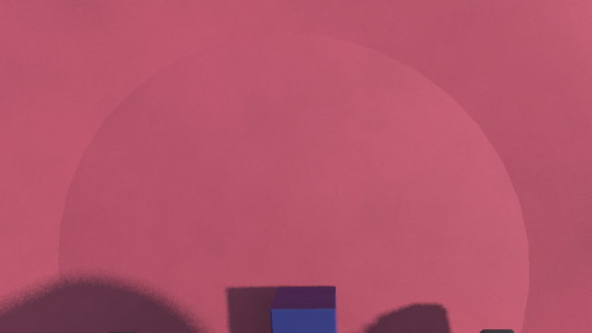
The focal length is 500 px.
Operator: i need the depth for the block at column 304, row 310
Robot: 14.6cm or so.
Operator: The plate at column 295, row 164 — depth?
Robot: It's about 16.0cm away.
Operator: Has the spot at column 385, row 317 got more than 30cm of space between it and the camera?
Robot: No.
